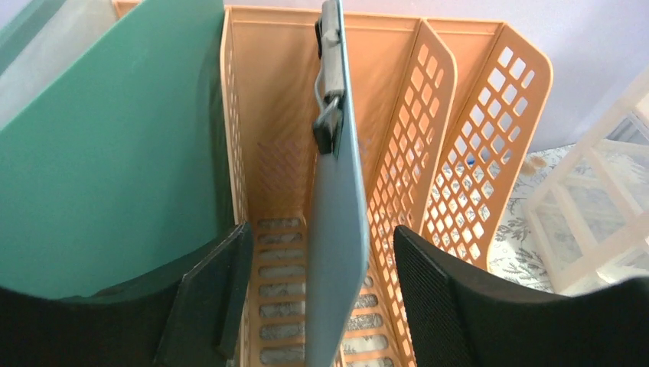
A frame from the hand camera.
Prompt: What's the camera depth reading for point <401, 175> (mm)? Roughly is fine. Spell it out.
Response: three hundred thirty-one millimetres

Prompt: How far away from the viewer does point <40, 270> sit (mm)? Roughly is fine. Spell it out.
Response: one hundred three millimetres

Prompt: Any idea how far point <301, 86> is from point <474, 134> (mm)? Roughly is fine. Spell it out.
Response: one hundred eighty-four millimetres

